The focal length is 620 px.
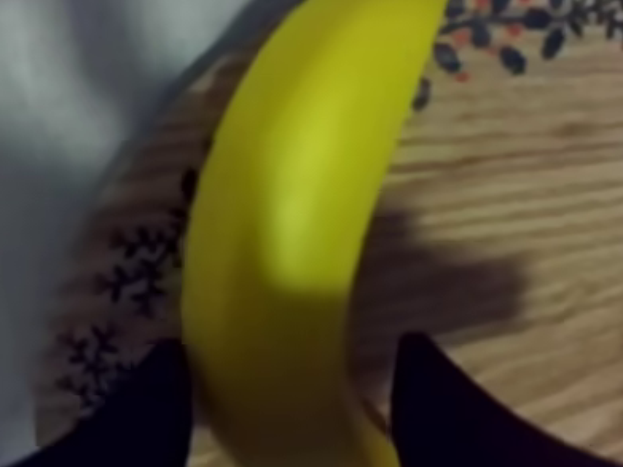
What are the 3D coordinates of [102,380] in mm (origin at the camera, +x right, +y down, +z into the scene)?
(-54, 38, 152)

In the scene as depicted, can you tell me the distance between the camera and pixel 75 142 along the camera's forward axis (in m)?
0.145

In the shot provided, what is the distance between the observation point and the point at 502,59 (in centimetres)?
13.4

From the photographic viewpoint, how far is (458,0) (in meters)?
0.124

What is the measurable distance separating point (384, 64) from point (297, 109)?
0.058ft

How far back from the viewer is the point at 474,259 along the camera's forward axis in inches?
6.22

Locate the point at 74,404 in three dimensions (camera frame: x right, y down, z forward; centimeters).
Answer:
(-6.4, 4.6, 15.4)

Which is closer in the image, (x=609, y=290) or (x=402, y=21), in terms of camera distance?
(x=402, y=21)

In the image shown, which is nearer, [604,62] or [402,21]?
[402,21]

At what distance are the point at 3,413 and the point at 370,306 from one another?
0.116 metres

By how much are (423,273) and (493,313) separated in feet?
0.082

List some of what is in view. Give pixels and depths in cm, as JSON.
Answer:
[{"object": "banana", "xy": [290, 239], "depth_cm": 10.8}]

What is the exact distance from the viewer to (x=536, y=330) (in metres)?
0.168

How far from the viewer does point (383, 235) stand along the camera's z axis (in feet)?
0.500

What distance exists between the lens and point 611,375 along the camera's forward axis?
176mm

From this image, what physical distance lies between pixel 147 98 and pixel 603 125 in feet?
0.376

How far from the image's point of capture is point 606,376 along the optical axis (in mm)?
176

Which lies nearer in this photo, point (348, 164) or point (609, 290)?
point (348, 164)
